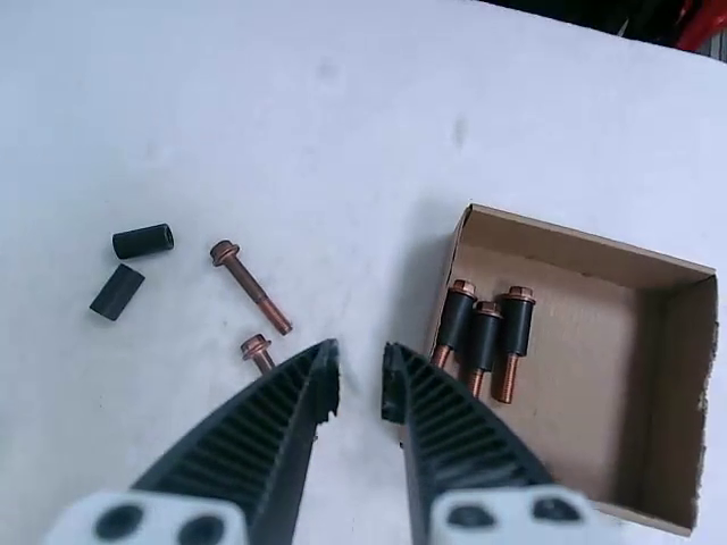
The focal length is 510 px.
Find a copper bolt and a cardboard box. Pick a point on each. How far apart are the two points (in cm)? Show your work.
Copper bolt: at (223, 252), depth ≈ 33.5 cm
Cardboard box: at (609, 408), depth ≈ 33.3 cm
Offset across the image ≈ 27.1 cm
Depth offset = 33.5 − 33.3 = 0.2 cm
Total distance = √(offset across the image² + depth offset²) = √(27.1² + 0.2²) = 27.1 cm
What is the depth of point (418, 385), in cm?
11.6
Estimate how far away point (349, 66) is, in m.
0.39
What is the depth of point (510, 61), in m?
0.40
